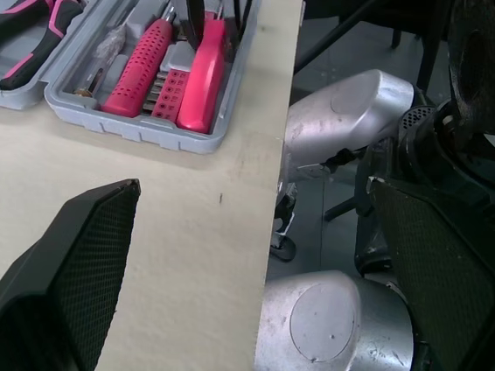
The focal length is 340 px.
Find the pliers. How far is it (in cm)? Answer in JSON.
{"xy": [59, 1], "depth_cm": 26.7}
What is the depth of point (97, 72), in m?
0.237
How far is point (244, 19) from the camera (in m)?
0.238
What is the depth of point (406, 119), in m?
0.280
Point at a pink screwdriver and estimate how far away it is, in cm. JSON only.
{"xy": [125, 101], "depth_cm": 21.9}
